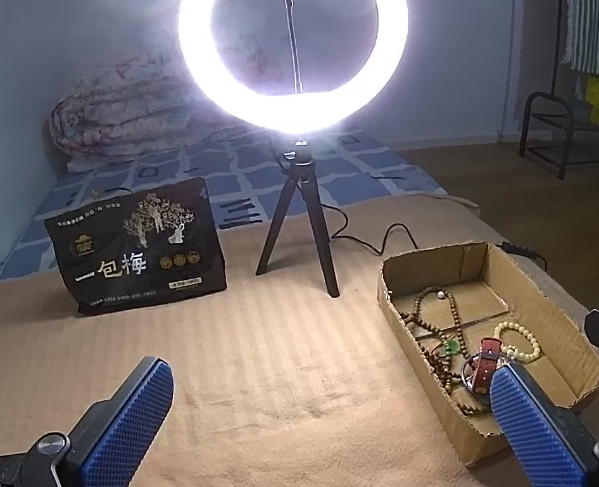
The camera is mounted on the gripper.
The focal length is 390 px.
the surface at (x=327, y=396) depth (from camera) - 0.38 m.
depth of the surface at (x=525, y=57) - 1.82 m.
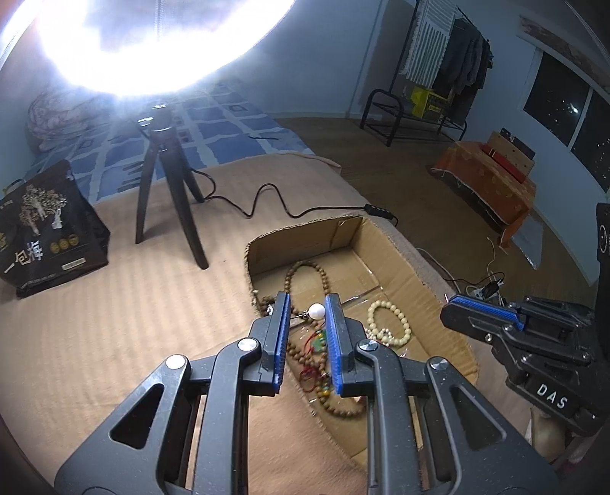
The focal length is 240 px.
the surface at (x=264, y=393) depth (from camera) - 0.07 m.
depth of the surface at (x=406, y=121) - 2.05 m.
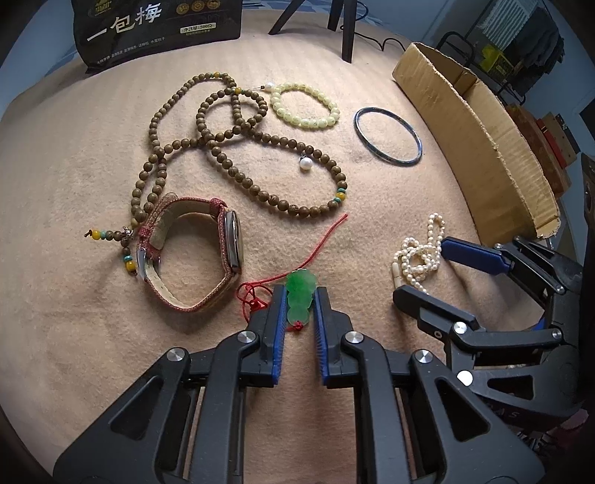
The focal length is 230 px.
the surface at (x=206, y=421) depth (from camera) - 0.04 m.
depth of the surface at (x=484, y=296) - 0.15 m.
